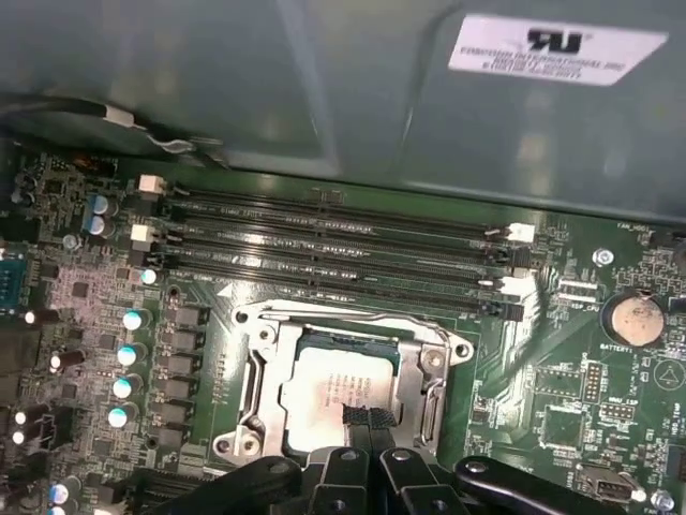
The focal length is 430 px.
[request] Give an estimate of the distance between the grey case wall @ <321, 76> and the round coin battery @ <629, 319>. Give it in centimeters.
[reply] 15.7
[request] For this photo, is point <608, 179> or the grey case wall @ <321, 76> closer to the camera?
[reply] grey case wall @ <321, 76>
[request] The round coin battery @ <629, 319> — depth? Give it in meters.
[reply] 0.170
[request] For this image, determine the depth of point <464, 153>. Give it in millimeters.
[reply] 130
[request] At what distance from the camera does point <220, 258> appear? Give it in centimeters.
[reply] 18.6
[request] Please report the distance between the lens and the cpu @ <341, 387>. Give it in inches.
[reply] 6.9
